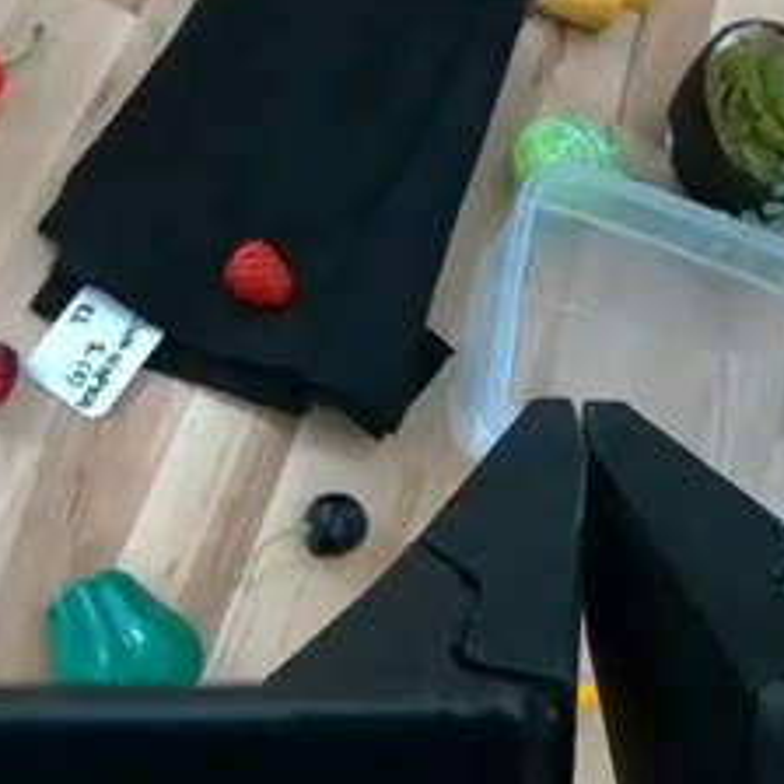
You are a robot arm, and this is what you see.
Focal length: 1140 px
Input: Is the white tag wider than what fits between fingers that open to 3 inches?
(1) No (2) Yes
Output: 1
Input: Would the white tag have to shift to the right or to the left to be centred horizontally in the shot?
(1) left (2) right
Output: 2
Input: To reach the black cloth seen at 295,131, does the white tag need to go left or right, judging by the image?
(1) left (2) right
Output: 2
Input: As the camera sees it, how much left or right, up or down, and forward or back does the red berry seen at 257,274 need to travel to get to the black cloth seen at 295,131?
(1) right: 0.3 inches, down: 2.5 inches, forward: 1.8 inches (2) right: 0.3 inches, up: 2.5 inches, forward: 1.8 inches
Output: 2
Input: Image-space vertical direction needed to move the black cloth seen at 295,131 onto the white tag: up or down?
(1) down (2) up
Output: 1
